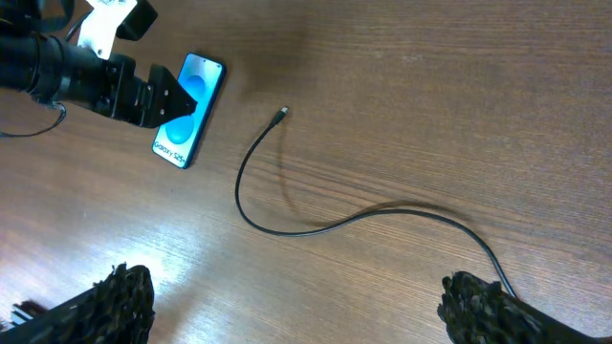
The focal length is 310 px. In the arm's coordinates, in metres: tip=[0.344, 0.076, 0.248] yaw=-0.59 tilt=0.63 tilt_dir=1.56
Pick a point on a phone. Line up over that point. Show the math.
Phone: pixel (203, 72)
Going straight down, the gripper lands at: (393, 223)
Gap right in the picture ≈ -0.256 m
Gap up in the picture ≈ 0.204 m
Picture right, in the arm's axes = (cos(yaw), sin(yaw)) = (cos(-0.59), sin(-0.59)) = (0.831, -0.556)
Picture up, in the arm's axes = (-sin(yaw), cos(yaw)) = (0.556, 0.831)
Move = gap right · picture right + gap up · picture up = -0.256 · (0.831, -0.556) + 0.204 · (0.556, 0.831) = (-0.099, 0.312) m
New position = tip + move = (0.344, 0.076) + (-0.099, 0.312) = (0.245, 0.388) m
Distance to move = √((-0.099)² + 0.312²) = 0.327 m
Lined up before the move (within 0.02 m)? 0.327 ≥ 0.02, so no
